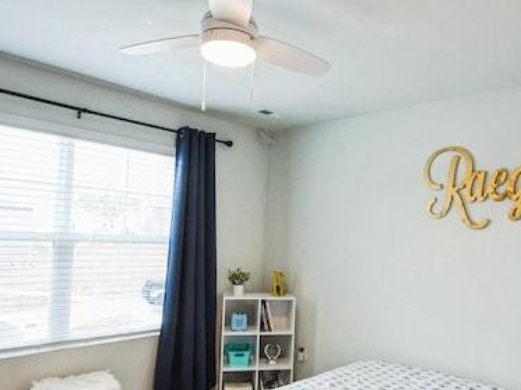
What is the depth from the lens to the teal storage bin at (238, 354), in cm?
352.5
